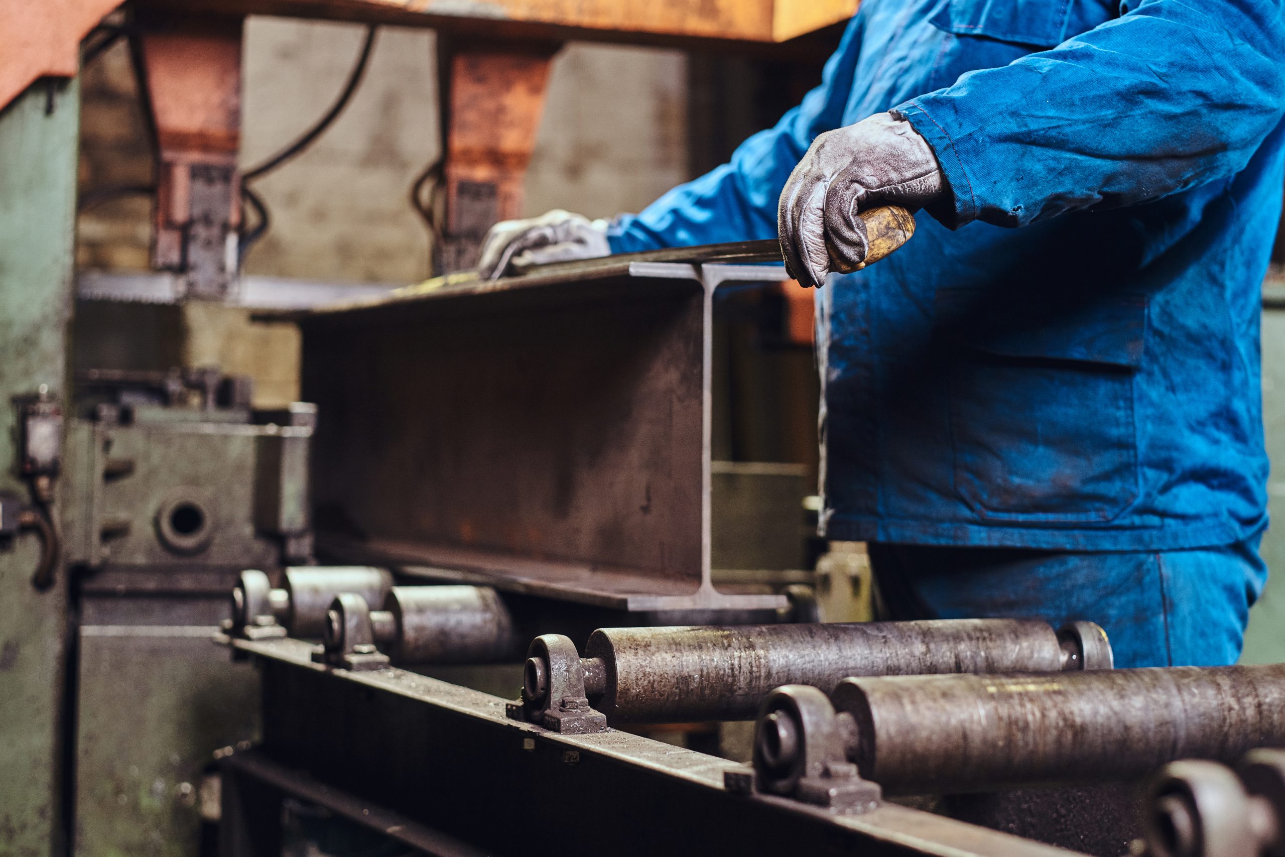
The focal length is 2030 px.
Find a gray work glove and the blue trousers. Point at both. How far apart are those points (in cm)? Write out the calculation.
Gray work glove: pixel (851, 192), depth ≈ 186.4 cm
Blue trousers: pixel (1086, 590), depth ≈ 222.1 cm
Gap in the image plane ≈ 49.1 cm
Depth gap = 222.1 - 186.4 = 35.7 cm
Total distance = sqrt(gap in the image plane^2 + depth gap^2) = sqrt(49.1^2 + 35.7^2) = 60.7 cm
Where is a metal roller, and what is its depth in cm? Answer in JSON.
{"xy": [806, 660], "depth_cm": 205.7}
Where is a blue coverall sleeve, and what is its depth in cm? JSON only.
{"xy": [744, 175], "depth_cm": 261.3}
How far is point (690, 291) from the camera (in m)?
2.318
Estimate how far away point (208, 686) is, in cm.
311.8
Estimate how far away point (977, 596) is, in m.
2.277
